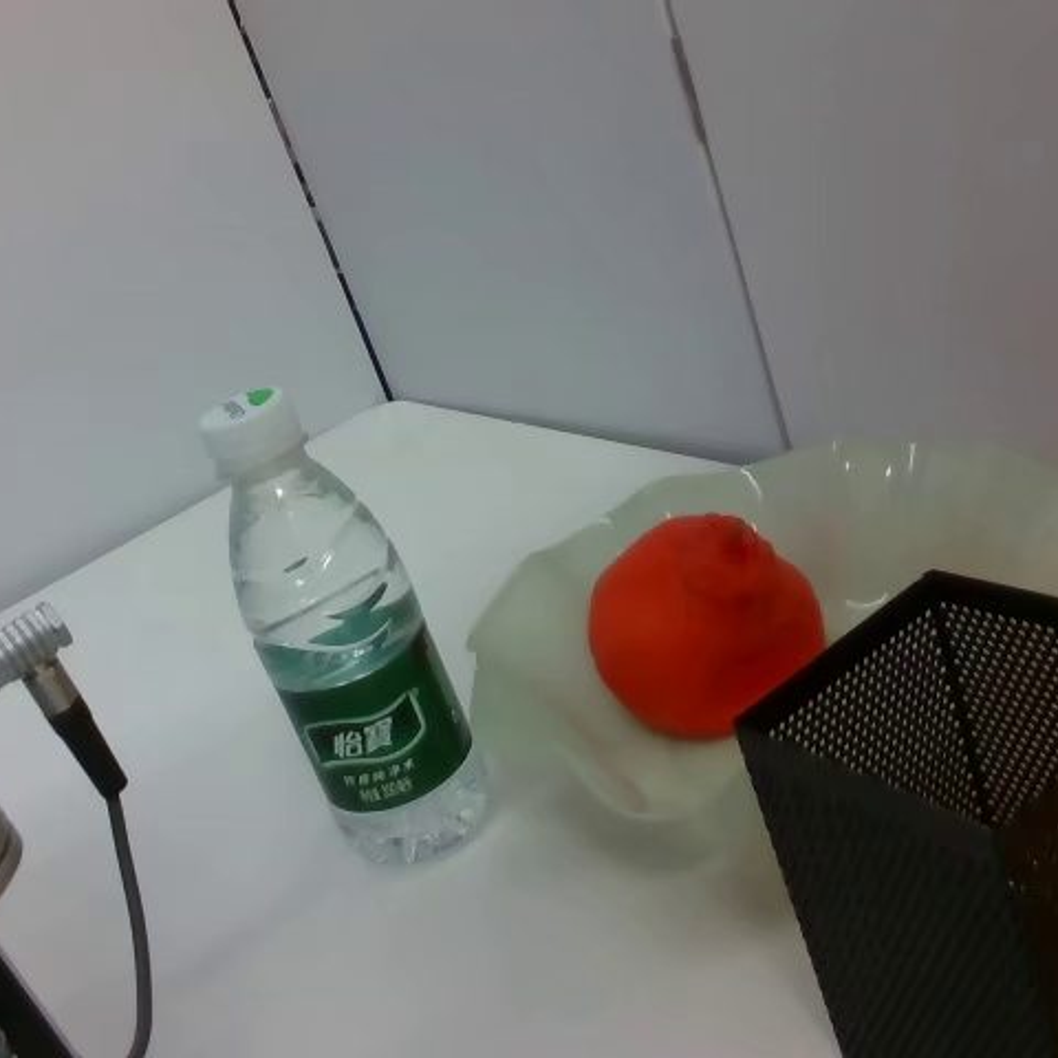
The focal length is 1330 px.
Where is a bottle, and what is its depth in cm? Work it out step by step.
Position in the image: (349, 638)
Opposite edges: (244, 400), (432, 856)
Size in the image = sqrt((432 - 244)^2 + (856 - 400)^2) = 493 px
Physical size ≈ 17.8 cm
Distance = focal length * physical size / size in the image = 1330 * 17.8 / 493 = 48.0 cm
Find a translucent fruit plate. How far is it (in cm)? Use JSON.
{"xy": [902, 497], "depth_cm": 51.7}
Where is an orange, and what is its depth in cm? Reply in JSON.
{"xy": [702, 620], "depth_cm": 47.0}
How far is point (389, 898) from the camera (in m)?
0.477
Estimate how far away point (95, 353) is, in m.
0.909
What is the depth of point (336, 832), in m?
0.526
